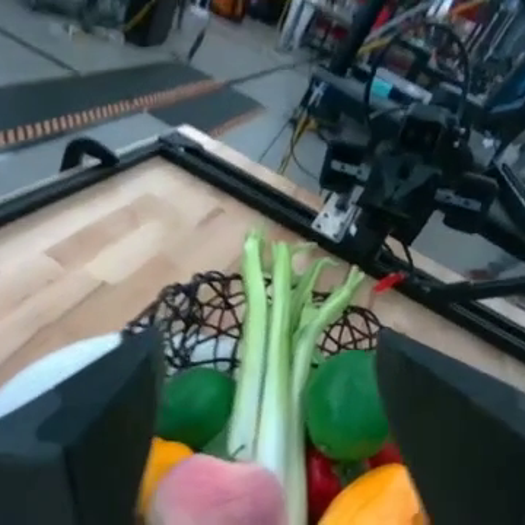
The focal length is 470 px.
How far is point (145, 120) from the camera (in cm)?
275.9
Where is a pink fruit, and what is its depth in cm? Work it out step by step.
Pixel: (213, 490)
Endpoints: (158, 489), (282, 489)
Apparent size = 282 - 158 = 124 px
True size: about 6.8 cm
Depth = focal length * true size / apparent size = 470 * 6.8 / 124 = 25.8 cm
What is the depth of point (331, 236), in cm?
72.6
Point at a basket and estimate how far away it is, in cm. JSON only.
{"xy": [197, 308], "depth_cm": 38.2}
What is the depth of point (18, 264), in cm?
46.9
